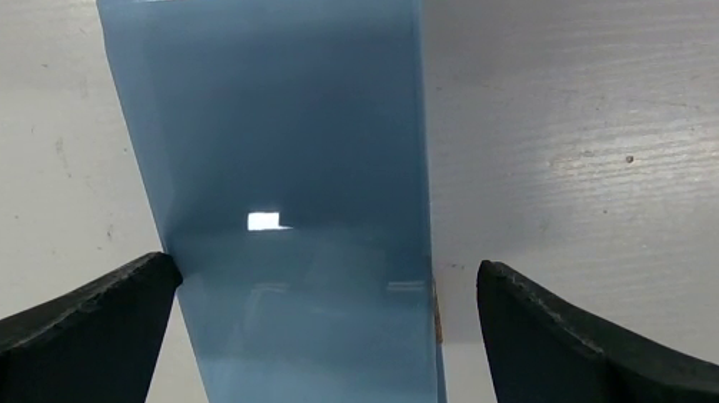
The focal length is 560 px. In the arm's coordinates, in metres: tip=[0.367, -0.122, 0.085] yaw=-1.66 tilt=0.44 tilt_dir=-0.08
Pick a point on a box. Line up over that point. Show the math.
Box: at (280, 202)
Going straight down, the gripper lands at: (321, 269)
Error right in the image: about -0.010 m
Error up in the image: about 0.019 m
Image right, in the arm's axes = (cos(yaw), sin(yaw)) = (cos(-1.66), sin(-1.66)) = (-0.089, -0.996)
Image up, in the arm's axes = (-sin(yaw), cos(yaw)) = (0.996, -0.089)
Move = error right * image right + error up * image up = -0.010 * (-0.089, -0.996) + 0.019 * (0.996, -0.089) = (0.020, 0.008) m
Target = tip + move = (0.367, -0.122) + (0.020, 0.008) = (0.387, -0.114) m
Length of the move = sqrt(0.020^2 + 0.008^2) = 0.022 m
Lined up before the move (within 0.02 m)? 0.022 >= 0.02, so no
